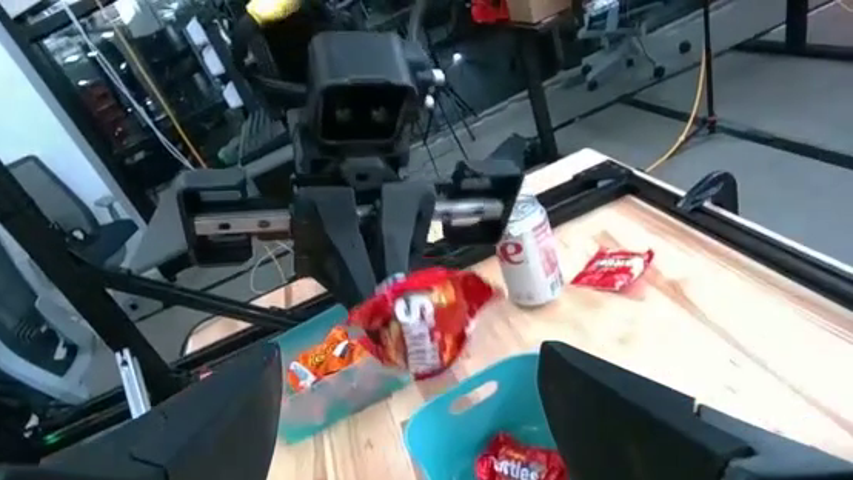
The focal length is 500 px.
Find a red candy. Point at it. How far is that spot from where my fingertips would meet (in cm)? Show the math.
Where the fingertips would meet: at (418, 361), depth ≈ 10.9 cm
Red candy: at (416, 316), depth ≈ 18.9 cm
Forward = object depth - fingertip depth = 18.9 - 10.9 = 8.0 cm
Right of the fingertips ≈ 0.7 cm
Down from the fingertips ≈ -0.4 cm
Distance = √(forward² + right² + down²) = √(8.0² + 0.7² + (-0.4)²) = 8.0 cm
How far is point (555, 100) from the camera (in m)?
3.43
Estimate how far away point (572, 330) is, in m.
0.54
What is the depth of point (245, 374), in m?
0.09
